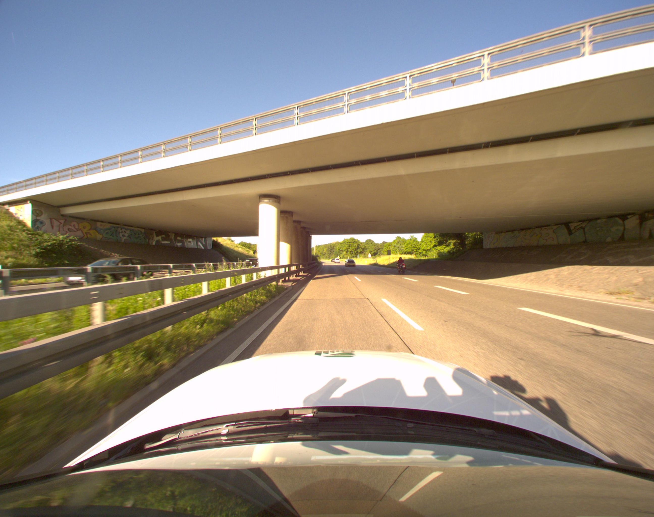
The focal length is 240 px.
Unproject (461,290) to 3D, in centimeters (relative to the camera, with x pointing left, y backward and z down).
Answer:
(-593, -1120, 150)

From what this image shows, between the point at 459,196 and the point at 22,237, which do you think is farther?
the point at 22,237

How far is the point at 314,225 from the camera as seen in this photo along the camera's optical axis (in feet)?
94.2

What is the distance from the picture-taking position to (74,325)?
371 centimetres

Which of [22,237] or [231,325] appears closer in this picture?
[231,325]

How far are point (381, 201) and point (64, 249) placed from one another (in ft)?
92.4

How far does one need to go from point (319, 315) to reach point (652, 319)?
7785 mm

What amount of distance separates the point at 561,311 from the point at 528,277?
1202 cm

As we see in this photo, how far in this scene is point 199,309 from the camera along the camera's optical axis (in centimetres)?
460

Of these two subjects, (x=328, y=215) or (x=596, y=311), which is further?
(x=328, y=215)

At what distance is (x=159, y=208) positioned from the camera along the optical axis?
1967 centimetres

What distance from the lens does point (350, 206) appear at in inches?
695

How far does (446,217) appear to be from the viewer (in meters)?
21.6

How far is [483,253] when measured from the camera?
31.3 metres

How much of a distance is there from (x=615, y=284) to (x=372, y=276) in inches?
559

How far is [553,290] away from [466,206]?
7.62 m

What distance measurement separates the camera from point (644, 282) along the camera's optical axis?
34.6 ft

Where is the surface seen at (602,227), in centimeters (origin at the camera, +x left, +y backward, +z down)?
(-2135, -1928, -230)

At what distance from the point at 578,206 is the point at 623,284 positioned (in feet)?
24.9

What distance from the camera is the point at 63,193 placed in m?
19.2

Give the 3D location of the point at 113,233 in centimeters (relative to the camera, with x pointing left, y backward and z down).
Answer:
(2745, -3077, -286)

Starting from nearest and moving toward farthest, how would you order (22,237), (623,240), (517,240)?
(623,240), (22,237), (517,240)

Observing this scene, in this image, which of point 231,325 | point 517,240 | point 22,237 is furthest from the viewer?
point 517,240
